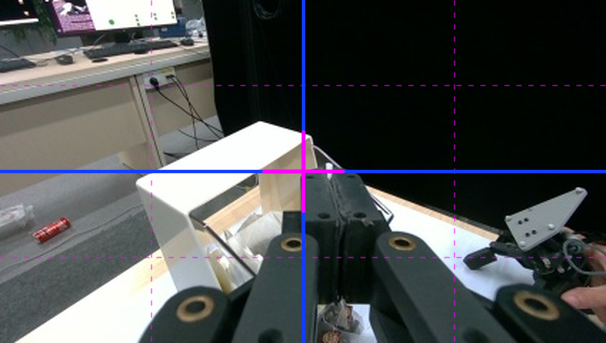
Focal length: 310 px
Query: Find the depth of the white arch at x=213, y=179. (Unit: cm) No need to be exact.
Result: 23cm
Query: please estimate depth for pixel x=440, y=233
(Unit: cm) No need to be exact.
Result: 52cm
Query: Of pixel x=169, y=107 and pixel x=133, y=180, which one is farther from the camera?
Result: Pixel x=133, y=180
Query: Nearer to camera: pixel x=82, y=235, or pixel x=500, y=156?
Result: Pixel x=500, y=156
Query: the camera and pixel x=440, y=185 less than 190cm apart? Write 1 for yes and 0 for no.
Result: 1
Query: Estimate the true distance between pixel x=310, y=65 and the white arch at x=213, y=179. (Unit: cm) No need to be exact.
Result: 89cm
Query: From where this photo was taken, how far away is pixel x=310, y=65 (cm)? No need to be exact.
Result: 104cm
